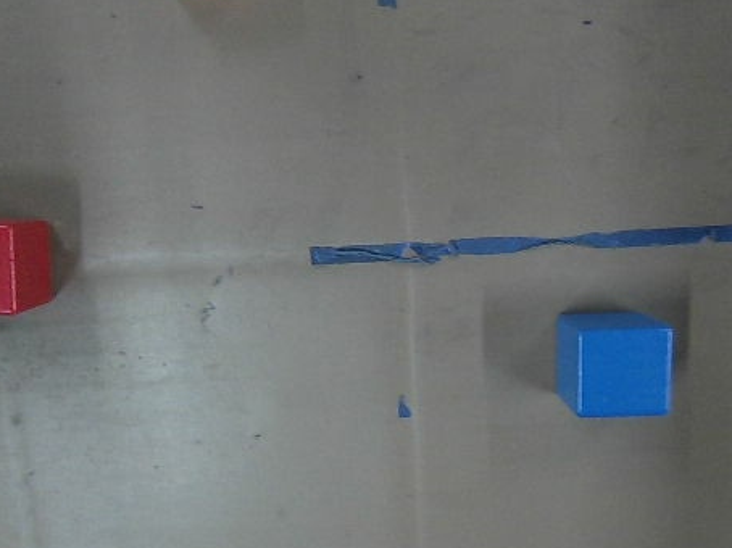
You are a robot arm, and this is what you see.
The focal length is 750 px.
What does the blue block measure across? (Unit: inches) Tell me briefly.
Somewhere near 2.4 in.
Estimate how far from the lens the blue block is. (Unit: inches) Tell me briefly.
Roughly 15.6 in from the viewpoint.
